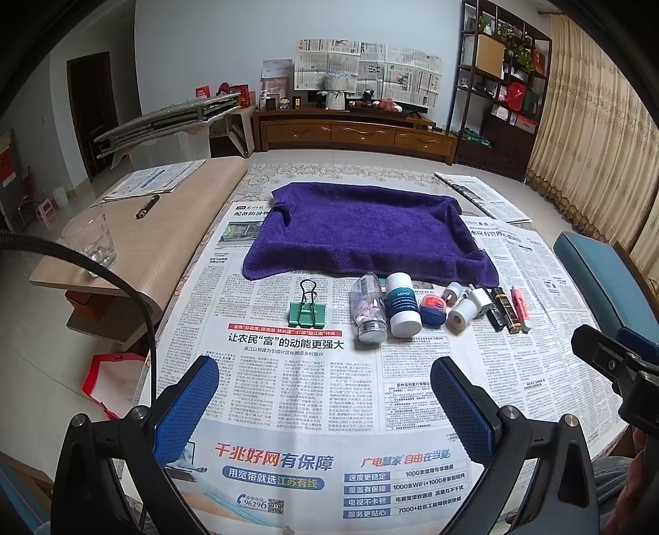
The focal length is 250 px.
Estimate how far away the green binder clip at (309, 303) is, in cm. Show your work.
Physical size ≈ 4.3 cm
Endpoints: (289, 302), (325, 304)
Apparent size = √((325 − 289)² + (304 − 302)²) = 36 px
Depth = focal length × physical size / apparent size = 250 × 4.3 / 36 = 29.9 cm
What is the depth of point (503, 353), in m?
0.260
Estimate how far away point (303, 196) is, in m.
0.467
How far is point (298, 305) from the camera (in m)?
0.301
